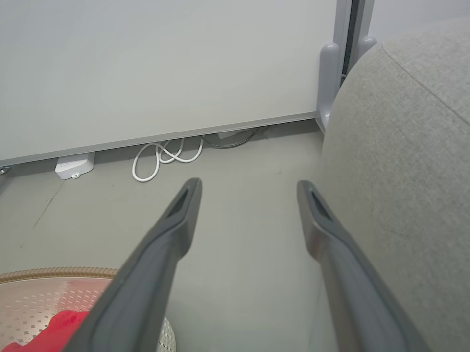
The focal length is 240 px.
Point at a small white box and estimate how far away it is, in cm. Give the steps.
Pixel: (74, 166)
Edges: (55, 169), (93, 164)
Span in the image = √((93 - 55)² + (169 - 164)²) = 38 px
Physical span ≈ 10.1 cm
Depth = focal length · physical span / span in the image = 240 · 10.1 / 38 = 63.8 cm
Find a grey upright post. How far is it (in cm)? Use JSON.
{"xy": [329, 78], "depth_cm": 53.7}
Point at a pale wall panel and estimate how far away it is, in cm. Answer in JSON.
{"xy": [135, 64], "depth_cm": 48.7}
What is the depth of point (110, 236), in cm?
51.4
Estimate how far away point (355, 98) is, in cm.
24.4
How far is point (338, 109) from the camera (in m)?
0.29
